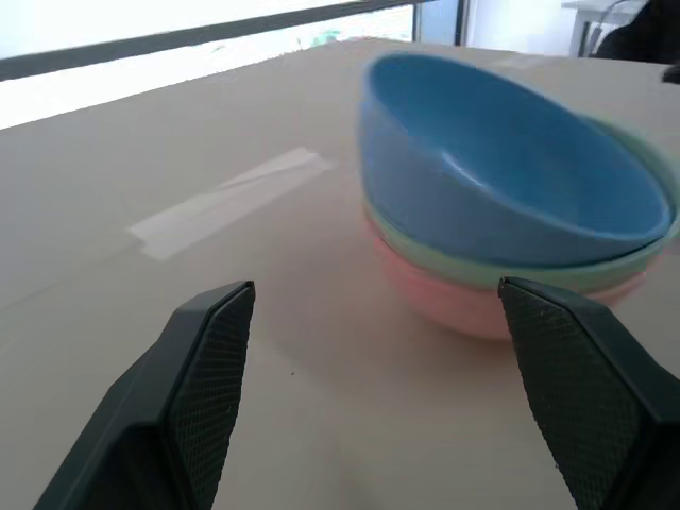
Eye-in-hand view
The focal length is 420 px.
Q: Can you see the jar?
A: nope
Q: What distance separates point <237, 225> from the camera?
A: approximately 303mm
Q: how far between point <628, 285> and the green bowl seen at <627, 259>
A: approximately 18mm
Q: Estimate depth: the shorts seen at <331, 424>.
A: I can't tell, because I don't see any shorts.
